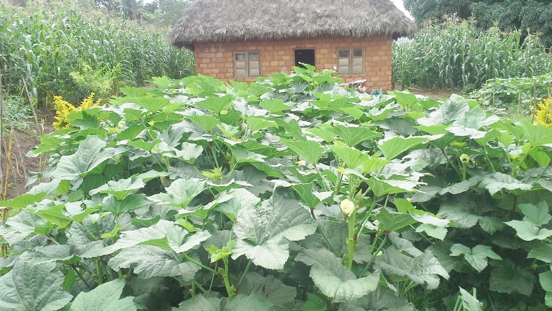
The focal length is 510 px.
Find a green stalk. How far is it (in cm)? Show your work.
Position in the image: (351, 240)
Opposite edges: (349, 269), (353, 212)
Apparent size = √((353 − 349)² + (269 − 212)²) = 57 px
Physical size ≈ 15.7 cm
Depth = focal length × physical size ÷ apparent size = 510 × 15.7 ÷ 57 = 140.5 cm
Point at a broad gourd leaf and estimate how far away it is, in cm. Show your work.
Position in the image: (160, 237)
Opposite edges: (106, 247), (210, 235)
Apparent size = √((210 − 106)² + (247 − 235)²) = 105 px
Physical size ≈ 27.4 cm
Depth = focal length × physical size ÷ apparent size = 510 × 27.4 ÷ 105 = 133.1 cm
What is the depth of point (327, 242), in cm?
142.1
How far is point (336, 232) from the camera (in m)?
1.45
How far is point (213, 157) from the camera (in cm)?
177.3
